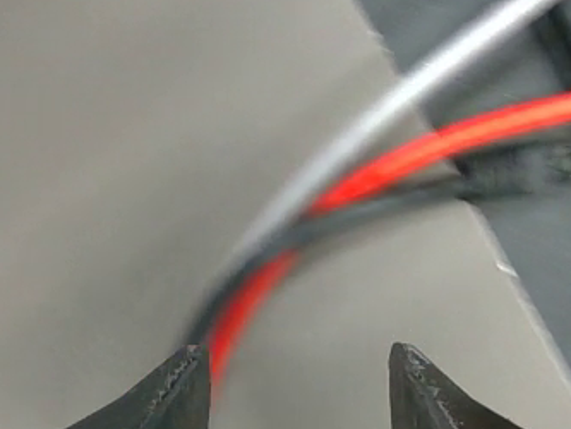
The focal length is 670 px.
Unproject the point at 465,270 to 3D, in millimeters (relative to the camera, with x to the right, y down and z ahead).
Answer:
(48, 15, 177)

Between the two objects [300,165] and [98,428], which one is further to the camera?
[300,165]

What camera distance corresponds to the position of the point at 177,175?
0.186m

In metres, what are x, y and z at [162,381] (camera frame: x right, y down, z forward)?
(-0.022, 0.030, 0.118)

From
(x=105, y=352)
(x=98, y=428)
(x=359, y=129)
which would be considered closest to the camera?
(x=98, y=428)

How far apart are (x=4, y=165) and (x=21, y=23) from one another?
3.9cm

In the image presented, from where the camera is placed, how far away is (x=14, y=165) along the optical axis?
193 millimetres

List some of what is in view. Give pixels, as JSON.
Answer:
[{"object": "black cable", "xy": [508, 177]}, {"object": "grey cable", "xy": [456, 45]}]

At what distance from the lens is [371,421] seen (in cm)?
18.5

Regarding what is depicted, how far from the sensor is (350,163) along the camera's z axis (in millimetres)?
178

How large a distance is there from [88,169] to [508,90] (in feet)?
0.377

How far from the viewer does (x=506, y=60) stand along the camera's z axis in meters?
0.172

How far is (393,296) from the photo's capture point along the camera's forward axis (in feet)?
0.594

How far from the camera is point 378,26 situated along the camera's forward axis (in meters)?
0.177

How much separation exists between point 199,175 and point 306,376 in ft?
0.208

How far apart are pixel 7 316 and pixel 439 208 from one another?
13.0cm

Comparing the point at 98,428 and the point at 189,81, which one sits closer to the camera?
the point at 98,428

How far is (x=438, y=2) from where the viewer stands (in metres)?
0.175
